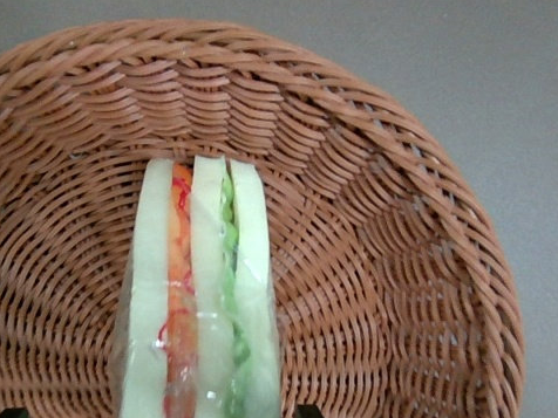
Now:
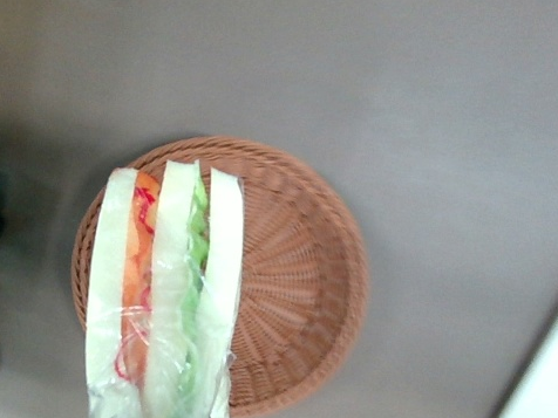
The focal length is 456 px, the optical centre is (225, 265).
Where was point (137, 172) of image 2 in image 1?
moved
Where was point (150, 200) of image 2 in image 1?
moved
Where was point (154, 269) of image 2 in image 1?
moved
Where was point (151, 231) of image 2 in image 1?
moved
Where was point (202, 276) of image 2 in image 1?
moved
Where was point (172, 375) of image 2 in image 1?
moved
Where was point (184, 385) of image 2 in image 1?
moved
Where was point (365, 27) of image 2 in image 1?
out of view
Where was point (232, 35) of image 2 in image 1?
out of view
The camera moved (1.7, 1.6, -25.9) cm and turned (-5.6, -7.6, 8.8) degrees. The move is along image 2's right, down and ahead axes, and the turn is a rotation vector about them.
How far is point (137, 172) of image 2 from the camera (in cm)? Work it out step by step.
Same point in image 1: it moved, so can't triangulate
Estimated depth ≈ 15.9 cm
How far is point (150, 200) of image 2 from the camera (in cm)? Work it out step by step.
Same point in image 1: it moved, so can't triangulate
Estimated depth ≈ 15.3 cm
